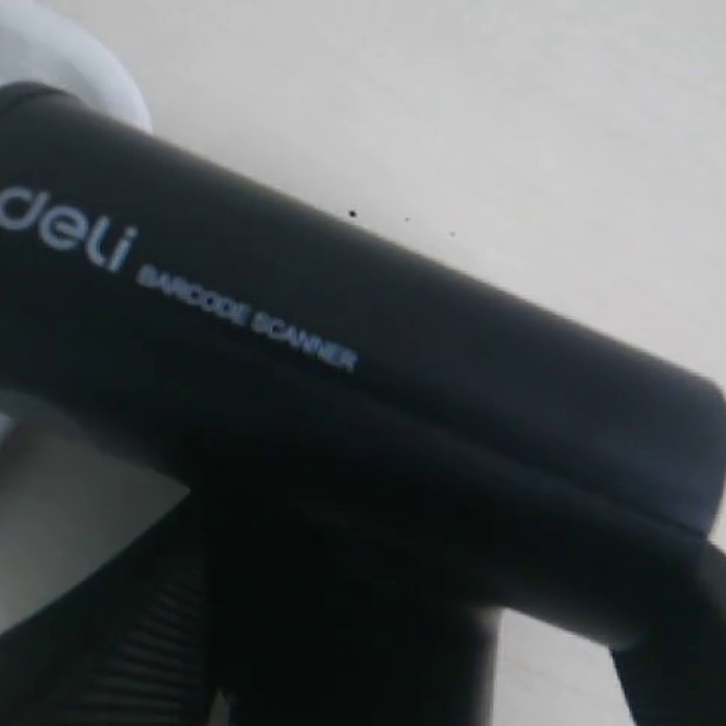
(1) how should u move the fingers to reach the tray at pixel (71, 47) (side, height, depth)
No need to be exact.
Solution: 7 cm to the left, 7 cm up and 5 cm forward in the gripper frame.
